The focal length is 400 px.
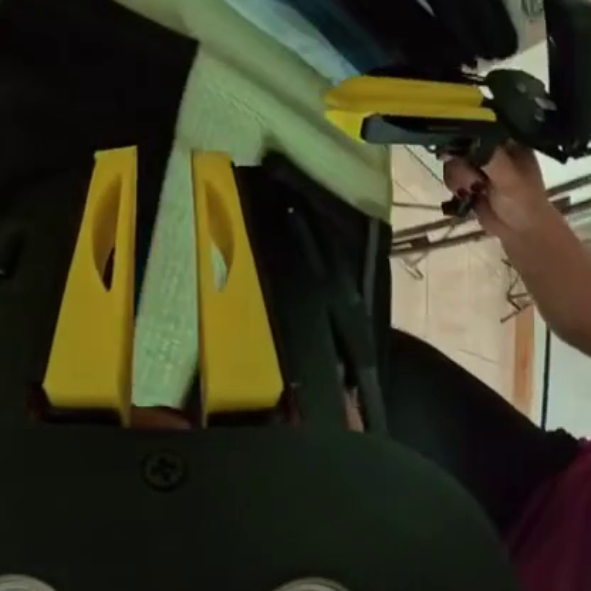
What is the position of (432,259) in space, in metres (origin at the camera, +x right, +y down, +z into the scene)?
(0.879, -0.189, 2.556)

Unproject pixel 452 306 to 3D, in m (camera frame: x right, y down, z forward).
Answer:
(1.106, 0.121, 2.826)

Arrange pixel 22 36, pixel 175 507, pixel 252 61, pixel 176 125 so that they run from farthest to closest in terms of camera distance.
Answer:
pixel 252 61 → pixel 176 125 → pixel 22 36 → pixel 175 507

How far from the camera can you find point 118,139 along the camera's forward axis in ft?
0.998

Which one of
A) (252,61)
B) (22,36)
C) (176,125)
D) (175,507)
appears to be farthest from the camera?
(252,61)

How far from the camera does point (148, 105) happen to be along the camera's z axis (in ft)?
1.080

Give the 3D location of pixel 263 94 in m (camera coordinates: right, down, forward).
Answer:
(-0.031, -0.246, 0.451)

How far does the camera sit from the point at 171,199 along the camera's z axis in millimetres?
347

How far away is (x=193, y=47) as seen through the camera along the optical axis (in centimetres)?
37.1

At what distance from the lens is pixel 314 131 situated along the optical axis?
0.518 m

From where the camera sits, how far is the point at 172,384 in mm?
350

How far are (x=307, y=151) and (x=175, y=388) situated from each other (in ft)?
1.091

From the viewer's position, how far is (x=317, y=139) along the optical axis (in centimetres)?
51.9

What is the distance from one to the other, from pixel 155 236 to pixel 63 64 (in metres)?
0.181

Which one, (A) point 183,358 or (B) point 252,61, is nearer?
(A) point 183,358

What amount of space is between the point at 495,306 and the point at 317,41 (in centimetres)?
370.2

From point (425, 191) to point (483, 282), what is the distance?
1349mm

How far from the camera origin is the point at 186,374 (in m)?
0.360

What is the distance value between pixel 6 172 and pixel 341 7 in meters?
0.452

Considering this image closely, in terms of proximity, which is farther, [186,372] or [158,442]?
[186,372]

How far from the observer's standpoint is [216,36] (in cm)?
39.9

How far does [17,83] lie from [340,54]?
443mm

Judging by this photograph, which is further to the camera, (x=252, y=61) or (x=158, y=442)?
(x=252, y=61)
